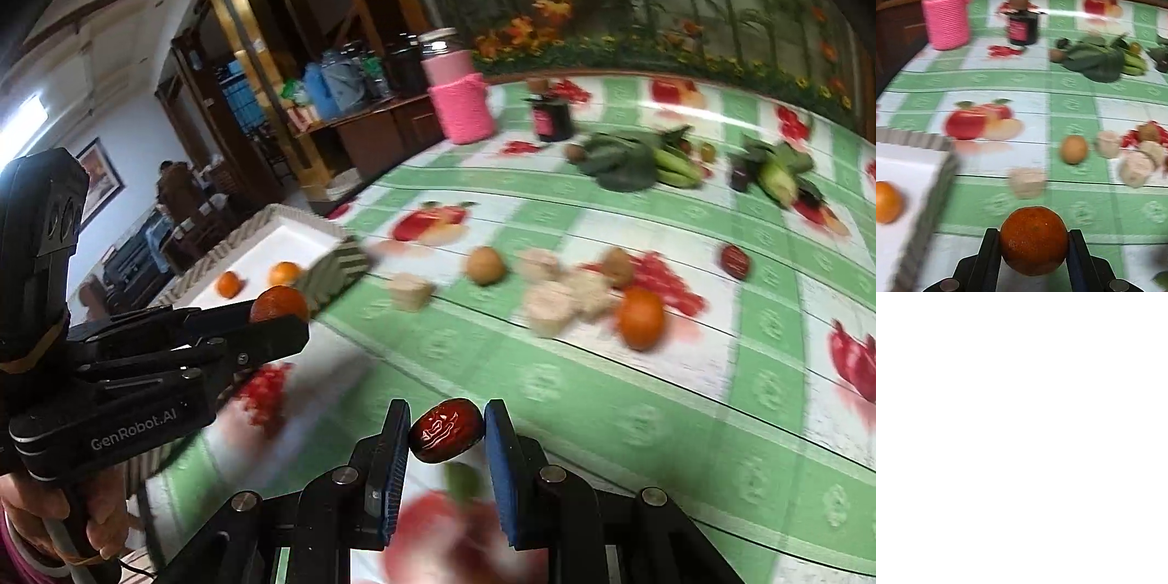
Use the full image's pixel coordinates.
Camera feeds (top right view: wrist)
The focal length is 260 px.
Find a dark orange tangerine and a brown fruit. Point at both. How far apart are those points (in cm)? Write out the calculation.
Dark orange tangerine: at (1033, 241), depth ≈ 10.6 cm
Brown fruit: at (1074, 149), depth ≈ 23.0 cm
Gap in the image plane ≈ 6.3 cm
Depth gap = 23.0 - 10.6 = 12.4 cm
Total distance = √(gap in the image plane² + depth gap²) = √(6.3² + 12.4²) = 13.9 cm
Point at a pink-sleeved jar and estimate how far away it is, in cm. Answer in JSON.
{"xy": [945, 10], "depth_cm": 35.5}
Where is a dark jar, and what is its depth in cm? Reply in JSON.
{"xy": [1023, 27], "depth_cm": 39.6}
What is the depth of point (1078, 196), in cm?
22.1
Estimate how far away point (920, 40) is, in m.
0.448
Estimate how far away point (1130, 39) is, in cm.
47.6
